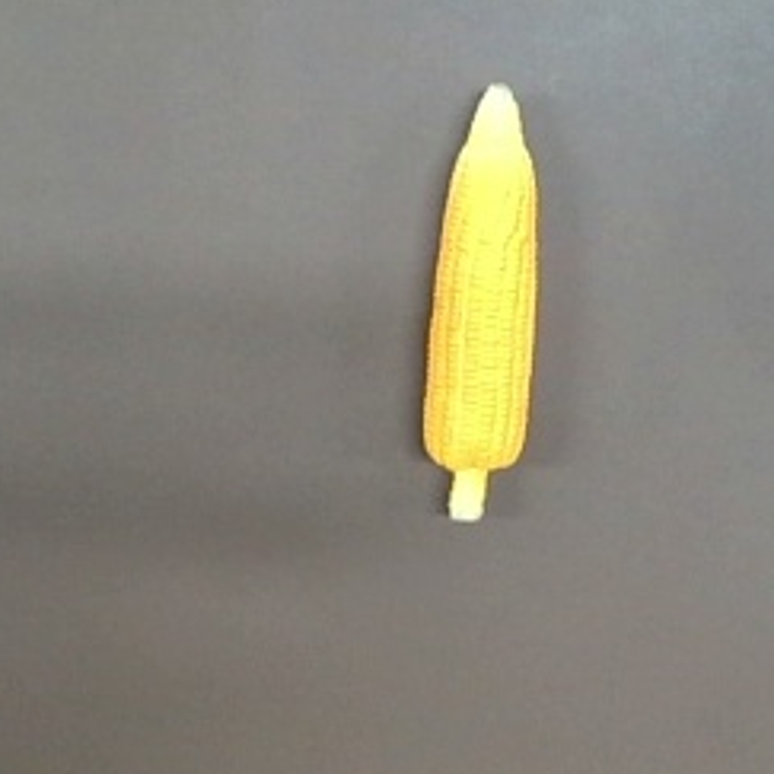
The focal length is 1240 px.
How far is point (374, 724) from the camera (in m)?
0.674
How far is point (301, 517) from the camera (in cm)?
64.4
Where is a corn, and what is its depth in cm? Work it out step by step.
Pixel: (485, 275)
Edge pixels: (468, 521), (499, 86)
Size in the image = √((499 - 468)² + (521 - 86)²) = 436 px
Real size ≈ 20.7 cm
Distance = focal length · real size / size in the image = 1240 · 20.7 / 436 = 58.9 cm
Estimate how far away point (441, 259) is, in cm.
57.7
